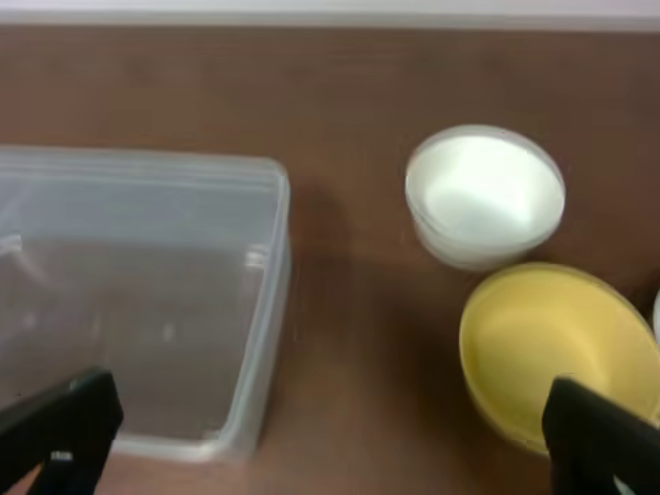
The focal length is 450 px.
sideways offset of the yellow bowl at pixel 550,325 from fingertips: Right by 16.4 cm.
fingertip plane to the yellow bowl at pixel 550,325: 20.1 cm.
